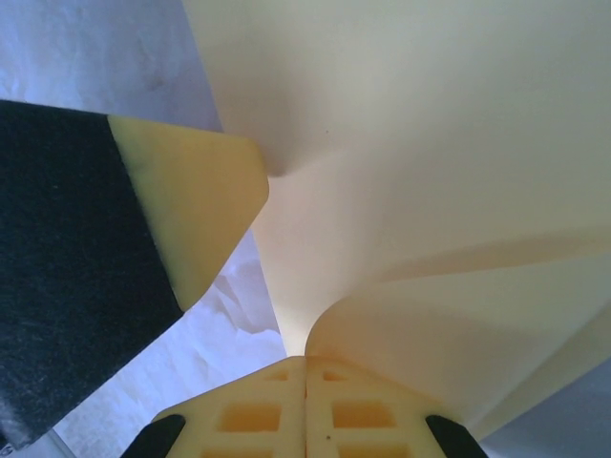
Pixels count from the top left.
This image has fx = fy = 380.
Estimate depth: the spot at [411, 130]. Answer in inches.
2.9 inches
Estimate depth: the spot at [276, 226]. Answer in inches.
4.1 inches
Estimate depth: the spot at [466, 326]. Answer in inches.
3.1 inches
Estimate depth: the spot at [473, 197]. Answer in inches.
2.8 inches
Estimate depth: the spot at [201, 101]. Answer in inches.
4.3 inches
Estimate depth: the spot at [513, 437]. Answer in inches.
3.1 inches
